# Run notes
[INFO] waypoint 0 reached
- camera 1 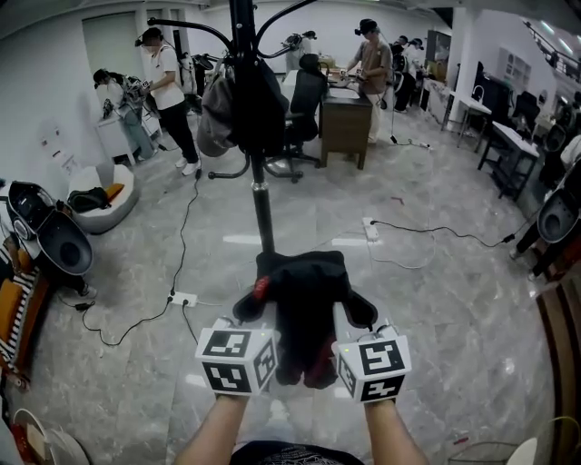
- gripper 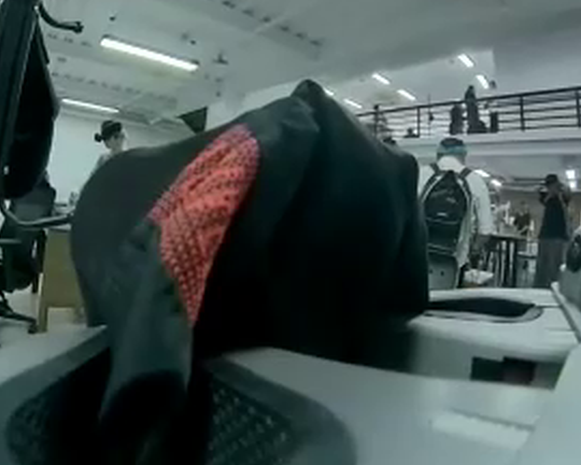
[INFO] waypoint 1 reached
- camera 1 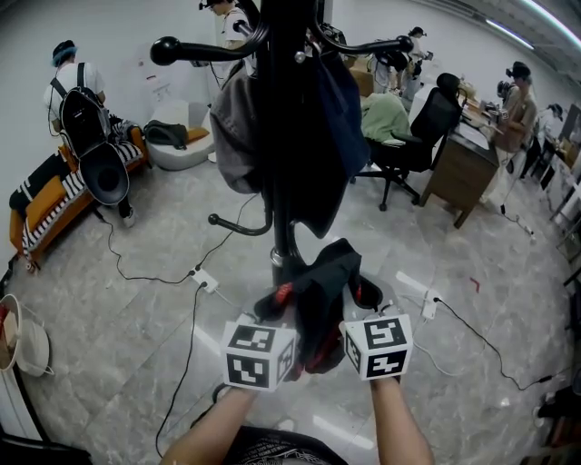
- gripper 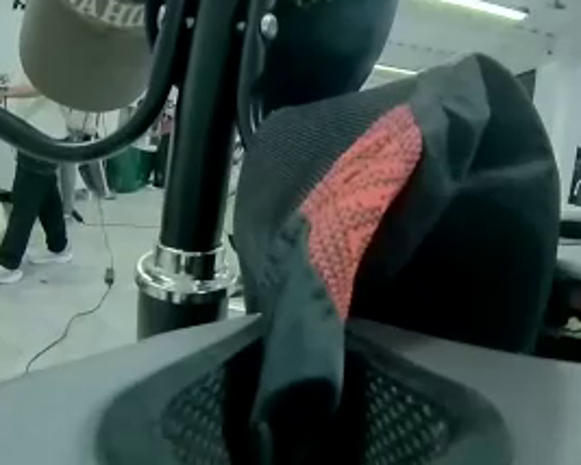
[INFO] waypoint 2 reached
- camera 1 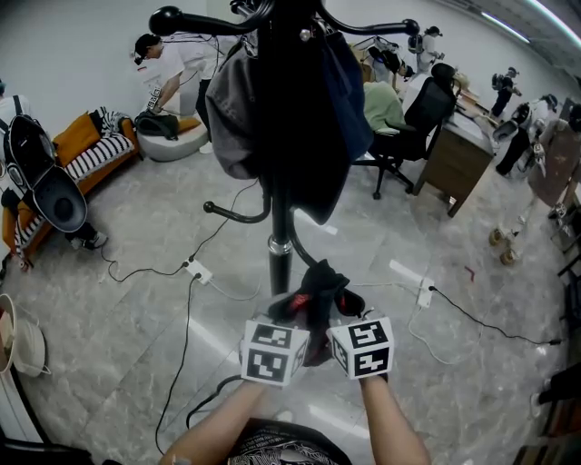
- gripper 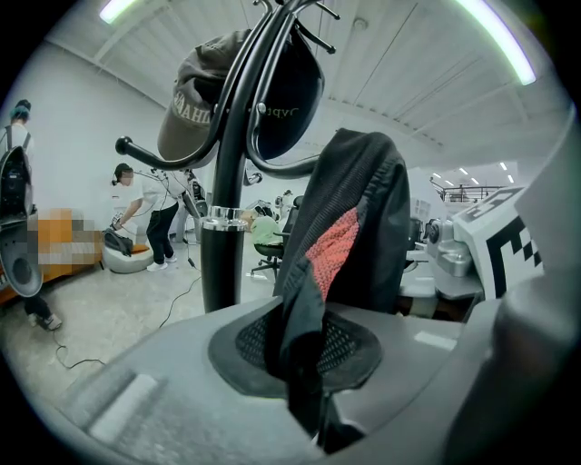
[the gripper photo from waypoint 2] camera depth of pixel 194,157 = 0.1 metres.
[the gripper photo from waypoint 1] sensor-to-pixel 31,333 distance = 1.3 metres.
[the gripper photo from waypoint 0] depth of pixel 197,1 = 2.4 metres.
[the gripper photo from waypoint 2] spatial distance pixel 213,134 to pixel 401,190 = 0.2 metres.
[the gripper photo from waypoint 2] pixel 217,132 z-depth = 0.1 metres.
